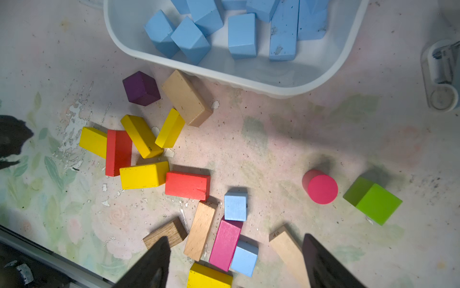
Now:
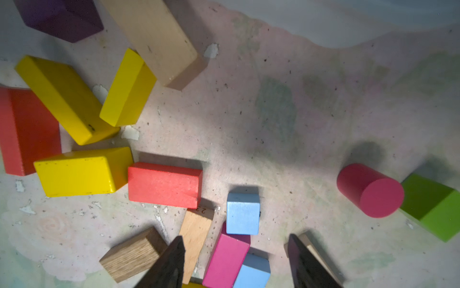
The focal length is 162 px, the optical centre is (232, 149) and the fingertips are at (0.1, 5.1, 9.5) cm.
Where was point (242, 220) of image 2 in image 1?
[234, 209]
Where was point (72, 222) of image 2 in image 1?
[129, 213]
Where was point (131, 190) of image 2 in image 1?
[166, 187]
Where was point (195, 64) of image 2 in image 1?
[204, 113]
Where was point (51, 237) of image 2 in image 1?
[115, 223]
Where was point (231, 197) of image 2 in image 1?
[228, 193]
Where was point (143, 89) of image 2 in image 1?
[178, 127]
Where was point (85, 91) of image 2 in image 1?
[148, 130]
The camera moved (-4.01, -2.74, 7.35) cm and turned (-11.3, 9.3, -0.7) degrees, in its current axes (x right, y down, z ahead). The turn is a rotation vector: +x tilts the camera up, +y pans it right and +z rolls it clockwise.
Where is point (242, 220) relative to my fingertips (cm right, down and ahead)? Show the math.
Match in image 1: (234, 209)
Lens distortion: small
With the camera's turn undone = (234, 209) rotated by (11.3, -9.3, 0.7) degrees = (207, 175)
Disparity in y = 175 - 220 = -45 px
Pixels from centre = 175 - 149 = 26 px
Depth = (focal length × move down - pixels from centre × move ahead) / disparity = (162 × (-2.74) - 26 × 7.35) / (-45) = (-443.88 - 191.1) / (-45) = -634.98 / (-45) = 14.1 cm
Right of the camera ≈ 0.9 cm
Down from the camera ≈ 5.8 cm
From the fingertips = (right, down, depth) - fingertips = (0.9, 5.8, 14.1) - (0.1, 5.1, 9.5) = (0.8, 0.7, 4.6) cm
Between the fingers? no
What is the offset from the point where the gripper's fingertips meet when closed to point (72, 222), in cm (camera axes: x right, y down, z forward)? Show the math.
Match in image 1: (129, 213)
Lens distortion: small
With the camera's turn undone = (129, 213) rotated by (11.3, -9.3, 0.7) degrees = (95, 182)
Disparity in y = 182 - 222 = -40 px
Pixels from centre = 182 - 149 = 33 px
Depth = (focal length × move down - pixels from centre × move ahead) / disparity = (162 × (-2.74) - 33 × 7.35) / (-40) = (-443.88 - 242.55) / (-40) = -686.43 / (-40) = 17.2 cm
Right of the camera ≈ -17.1 cm
Down from the camera ≈ 7.3 cm
From the fingertips = (right, down, depth) - fingertips = (-17.1, 7.3, 17.2) - (0.1, 5.1, 9.5) = (-17.2, 2.2, 7.7) cm
Between the fingers? no
